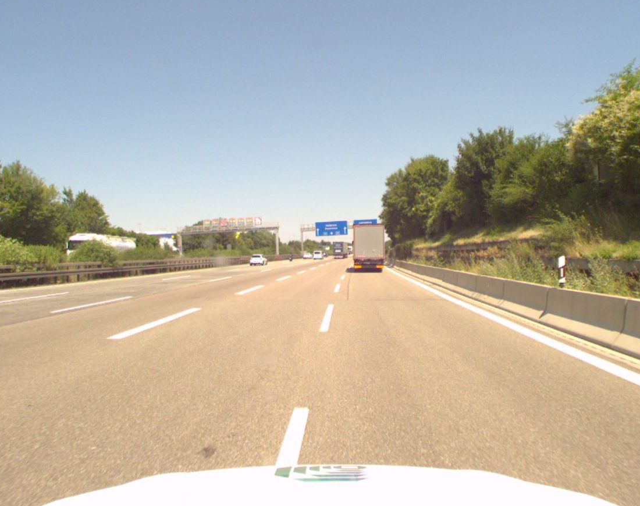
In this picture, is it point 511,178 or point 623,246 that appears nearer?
point 623,246

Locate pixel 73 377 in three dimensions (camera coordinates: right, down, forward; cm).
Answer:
(-322, 160, 732)

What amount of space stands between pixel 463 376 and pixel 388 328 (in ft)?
16.0

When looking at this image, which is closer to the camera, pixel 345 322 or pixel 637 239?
pixel 345 322

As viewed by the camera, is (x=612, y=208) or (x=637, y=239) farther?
(x=612, y=208)

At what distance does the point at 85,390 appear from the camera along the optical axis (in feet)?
21.7

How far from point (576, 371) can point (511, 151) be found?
20306 mm

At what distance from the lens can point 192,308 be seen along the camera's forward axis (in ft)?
56.0

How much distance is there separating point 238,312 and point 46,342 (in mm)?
5780

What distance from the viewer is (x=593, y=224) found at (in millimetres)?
15763

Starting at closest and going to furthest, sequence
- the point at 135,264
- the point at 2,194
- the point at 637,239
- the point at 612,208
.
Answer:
1. the point at 637,239
2. the point at 612,208
3. the point at 135,264
4. the point at 2,194

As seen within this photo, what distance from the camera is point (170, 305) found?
17841 millimetres

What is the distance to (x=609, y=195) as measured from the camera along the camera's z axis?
53.3 ft

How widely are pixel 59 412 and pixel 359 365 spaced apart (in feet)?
12.8

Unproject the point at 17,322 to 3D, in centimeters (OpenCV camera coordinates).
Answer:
(-737, 167, 1364)

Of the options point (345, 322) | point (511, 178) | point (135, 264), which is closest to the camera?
point (345, 322)

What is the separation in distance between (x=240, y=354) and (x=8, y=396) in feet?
11.3

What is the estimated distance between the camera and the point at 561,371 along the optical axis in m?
7.41

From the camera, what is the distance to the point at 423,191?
185 feet

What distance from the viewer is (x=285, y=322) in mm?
13327

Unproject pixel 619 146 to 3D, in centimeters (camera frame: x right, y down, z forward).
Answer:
(759, -267, 1445)

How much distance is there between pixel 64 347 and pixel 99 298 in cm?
1207

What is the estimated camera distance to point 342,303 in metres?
18.2
